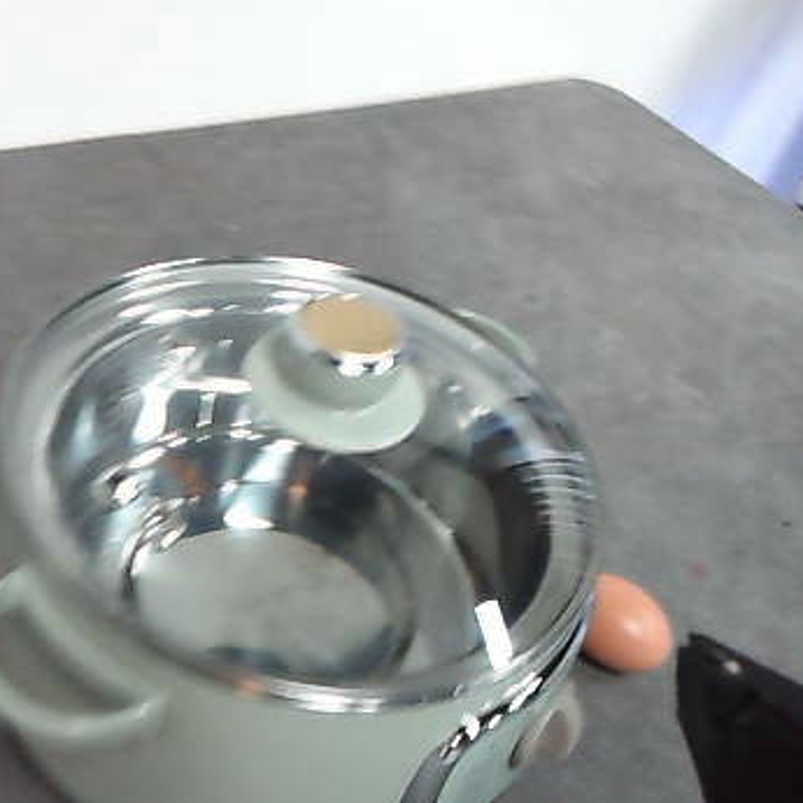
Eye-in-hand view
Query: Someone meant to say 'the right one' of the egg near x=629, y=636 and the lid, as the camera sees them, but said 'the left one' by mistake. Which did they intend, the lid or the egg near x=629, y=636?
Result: The egg.
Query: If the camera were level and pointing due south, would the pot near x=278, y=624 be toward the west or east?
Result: East.
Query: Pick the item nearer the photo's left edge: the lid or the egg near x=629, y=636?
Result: The lid.
